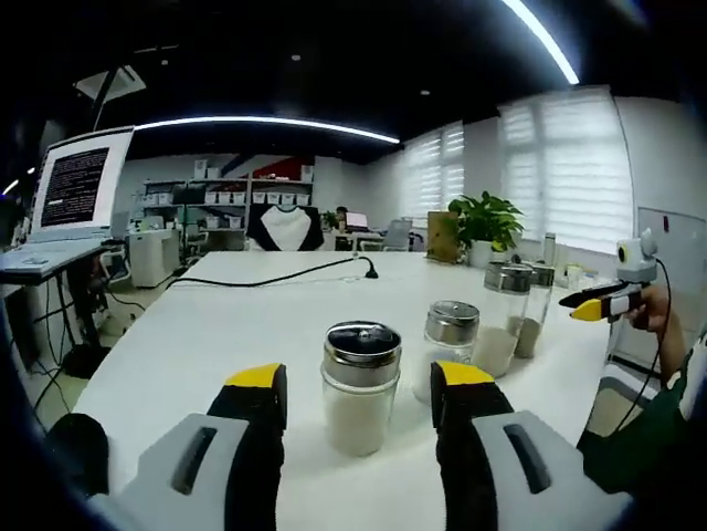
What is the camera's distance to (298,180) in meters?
4.752

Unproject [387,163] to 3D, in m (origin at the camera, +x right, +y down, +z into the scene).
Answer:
(0.570, -2.187, 4.760)

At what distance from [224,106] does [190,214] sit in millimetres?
1810

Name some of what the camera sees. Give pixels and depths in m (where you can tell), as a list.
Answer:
- short glass seasoning bottle [360,385]
- white table [210,332]: 0.258 m

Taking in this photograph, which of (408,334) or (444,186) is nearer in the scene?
(408,334)

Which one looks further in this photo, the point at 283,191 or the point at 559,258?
the point at 283,191

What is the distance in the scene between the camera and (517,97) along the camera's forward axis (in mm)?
1821

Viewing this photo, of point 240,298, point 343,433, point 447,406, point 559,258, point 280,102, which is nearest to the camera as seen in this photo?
point 447,406

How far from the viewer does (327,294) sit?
48.1 cm

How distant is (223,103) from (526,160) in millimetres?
4171

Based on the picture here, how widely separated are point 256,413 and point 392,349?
7.4 cm

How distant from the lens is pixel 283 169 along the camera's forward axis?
470.4 cm

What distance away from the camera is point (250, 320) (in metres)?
0.320

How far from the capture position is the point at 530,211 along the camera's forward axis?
2.028m

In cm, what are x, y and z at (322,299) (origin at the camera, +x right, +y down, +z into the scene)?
(-7.7, 7.1, 45.3)

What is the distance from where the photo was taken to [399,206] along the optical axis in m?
4.436

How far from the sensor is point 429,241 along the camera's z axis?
1.175 meters

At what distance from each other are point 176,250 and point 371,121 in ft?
12.890
